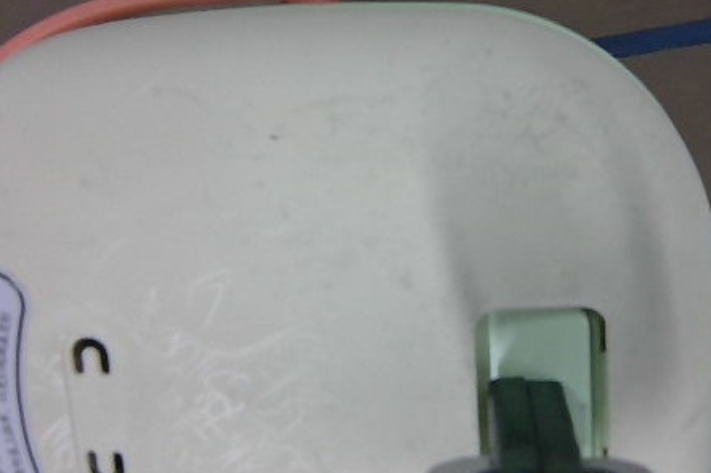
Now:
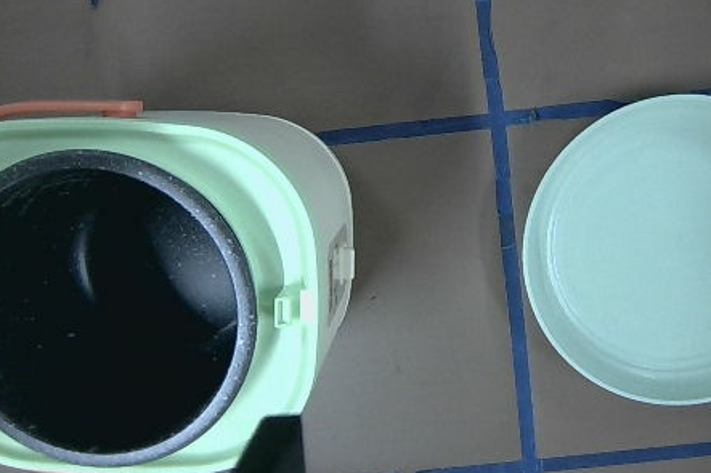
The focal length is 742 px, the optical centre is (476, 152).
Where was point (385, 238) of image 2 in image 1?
hidden
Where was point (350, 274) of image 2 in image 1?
hidden
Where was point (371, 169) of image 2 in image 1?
hidden
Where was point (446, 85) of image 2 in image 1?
out of view
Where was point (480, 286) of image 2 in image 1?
out of view
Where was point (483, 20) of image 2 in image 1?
out of view
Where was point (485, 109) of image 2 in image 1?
out of view
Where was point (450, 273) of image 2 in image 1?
out of view
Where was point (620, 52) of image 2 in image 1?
out of view
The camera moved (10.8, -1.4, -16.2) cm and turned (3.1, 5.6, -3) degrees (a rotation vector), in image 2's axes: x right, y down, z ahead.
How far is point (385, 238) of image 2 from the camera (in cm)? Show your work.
Same point in image 1: hidden, so can't triangulate
Estimated depth ≈ 49.1 cm
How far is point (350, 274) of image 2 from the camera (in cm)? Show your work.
Same point in image 1: hidden, so can't triangulate
Estimated depth ≈ 41.0 cm
